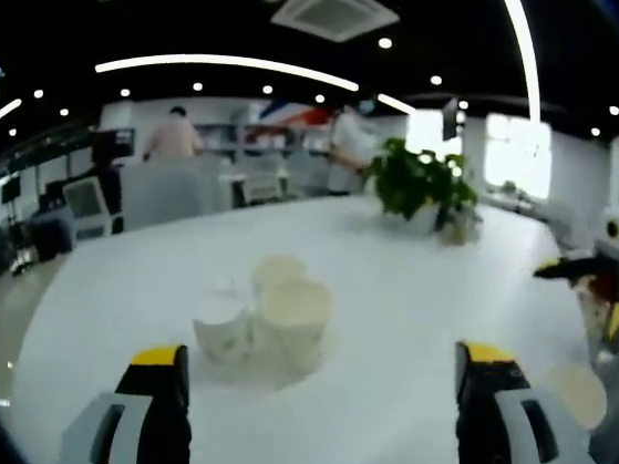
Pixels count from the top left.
Operator: Using pixel coordinates with the origin at the top-left corner, does the potted plant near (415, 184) have a smaller x value than the white paper cup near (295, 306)?
Robot: no
Operator: Suppose a half-photo thumbnail must include the potted plant. Which half, left or right, should it show?
Robot: right
